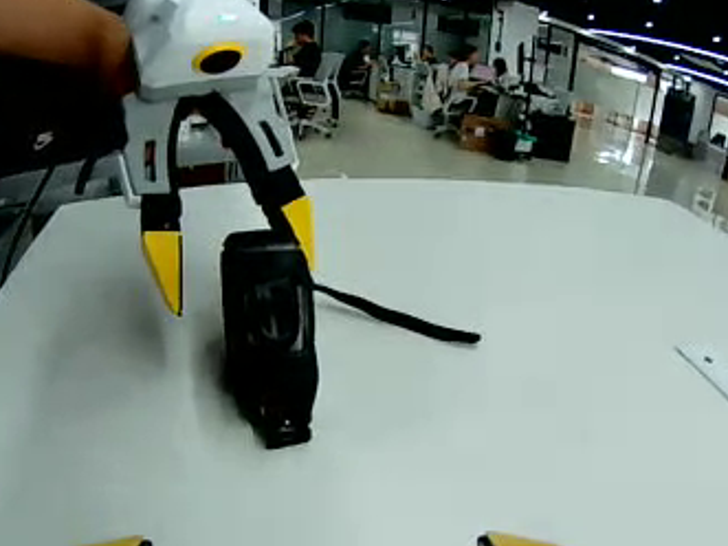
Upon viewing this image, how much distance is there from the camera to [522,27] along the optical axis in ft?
17.282

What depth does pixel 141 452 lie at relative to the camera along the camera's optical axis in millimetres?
201

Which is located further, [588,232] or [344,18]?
[344,18]

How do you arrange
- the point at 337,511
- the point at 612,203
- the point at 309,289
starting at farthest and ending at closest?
the point at 612,203
the point at 309,289
the point at 337,511

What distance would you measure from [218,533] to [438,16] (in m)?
6.524

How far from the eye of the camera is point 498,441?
23.6 cm

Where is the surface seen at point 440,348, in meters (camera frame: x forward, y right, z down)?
(0.308, 0.052, 0.050)

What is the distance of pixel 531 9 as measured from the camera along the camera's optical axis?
5172mm

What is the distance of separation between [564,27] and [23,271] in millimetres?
6612

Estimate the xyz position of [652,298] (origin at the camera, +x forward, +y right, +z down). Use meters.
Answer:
(0.421, 0.303, 0.018)

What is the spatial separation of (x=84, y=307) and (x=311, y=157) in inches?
139.79

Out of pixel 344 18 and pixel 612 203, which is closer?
pixel 612 203

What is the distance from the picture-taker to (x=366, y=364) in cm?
28.6

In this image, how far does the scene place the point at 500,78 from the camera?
16.243ft

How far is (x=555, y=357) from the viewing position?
311 millimetres

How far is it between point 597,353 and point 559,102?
5322mm

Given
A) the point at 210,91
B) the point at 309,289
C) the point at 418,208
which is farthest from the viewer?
the point at 418,208

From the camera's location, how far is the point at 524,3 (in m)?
5.298

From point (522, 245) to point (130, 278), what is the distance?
0.395m

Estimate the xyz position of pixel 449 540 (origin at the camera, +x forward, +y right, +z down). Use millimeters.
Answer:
(178, 40, 116)

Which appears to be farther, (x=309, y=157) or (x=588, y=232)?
(x=309, y=157)

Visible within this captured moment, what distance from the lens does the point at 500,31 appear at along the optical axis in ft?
17.433

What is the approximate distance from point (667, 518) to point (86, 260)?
19.19 inches
